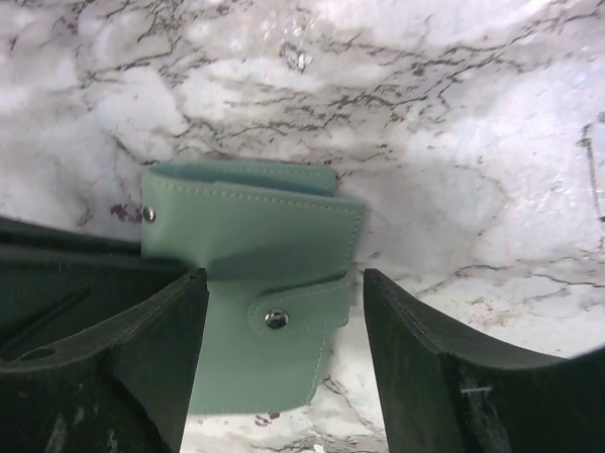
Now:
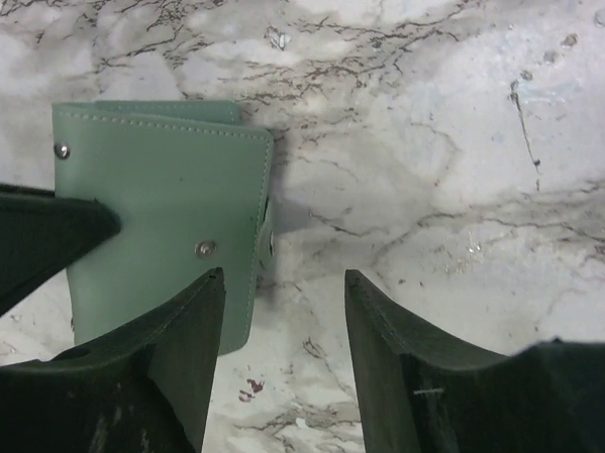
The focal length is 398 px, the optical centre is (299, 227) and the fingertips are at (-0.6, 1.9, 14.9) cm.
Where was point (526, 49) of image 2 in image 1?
out of view
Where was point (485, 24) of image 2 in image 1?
[559, 53]
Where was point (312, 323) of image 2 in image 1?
[332, 362]
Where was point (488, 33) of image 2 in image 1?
[561, 65]
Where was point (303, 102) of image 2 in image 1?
[326, 134]
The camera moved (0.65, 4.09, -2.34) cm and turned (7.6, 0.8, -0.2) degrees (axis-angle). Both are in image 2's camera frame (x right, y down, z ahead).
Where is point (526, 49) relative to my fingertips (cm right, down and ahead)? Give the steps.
Match in image 1: out of view, so can't triangulate
Estimated depth ≈ 14.7 cm
Right of the camera ≈ 8.6 cm
Down from the camera ≈ -6.7 cm
From the fingertips = (right, down, depth) - fingertips = (8.6, -6.7, 14.7) - (-0.6, 1.9, 14.9) = (9.2, -8.6, -0.2) cm
Between the fingers? no
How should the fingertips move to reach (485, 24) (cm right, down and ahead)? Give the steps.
Match in image 1: (559, 53)
Lens distortion: small
With the camera's turn undone = (559, 53) rotated by (-7.6, -0.8, 0.2) degrees = (540, 115)
Disparity in y = 115 - 24 = 91 px
Pixels from centre = 115 - 227 = -112 px
Depth = (focal length * move down - pixels from centre * move ahead) / disparity = (398 * 4.09 - (-112) * (-2.34)) / 91 = (1627.82 - 262.08) / 91 = 1365.74 / 91 = 15.0 cm
Right of the camera ≈ 7.2 cm
Down from the camera ≈ -7.7 cm
From the fingertips = (right, down, depth) - fingertips = (7.2, -7.7, 15.0) - (-0.6, 1.9, 14.9) = (7.8, -9.6, 0.1) cm
Between the fingers? no
